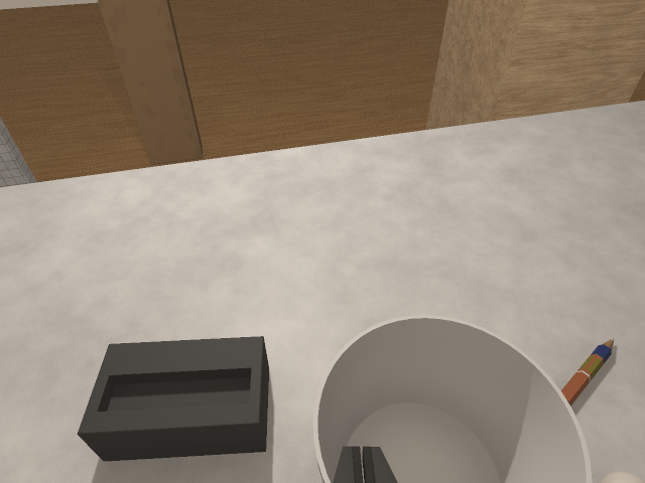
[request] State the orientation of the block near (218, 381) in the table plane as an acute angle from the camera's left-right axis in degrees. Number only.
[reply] 3
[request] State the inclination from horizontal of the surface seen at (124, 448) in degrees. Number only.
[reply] 90
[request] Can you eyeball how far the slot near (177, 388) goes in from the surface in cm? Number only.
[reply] 1.2
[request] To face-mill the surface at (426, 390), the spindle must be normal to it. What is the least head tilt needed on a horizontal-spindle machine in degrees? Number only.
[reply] 13
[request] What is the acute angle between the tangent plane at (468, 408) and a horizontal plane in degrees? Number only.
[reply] 77
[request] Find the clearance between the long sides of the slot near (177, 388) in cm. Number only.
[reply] 2.4
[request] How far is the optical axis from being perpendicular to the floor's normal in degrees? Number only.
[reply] 44
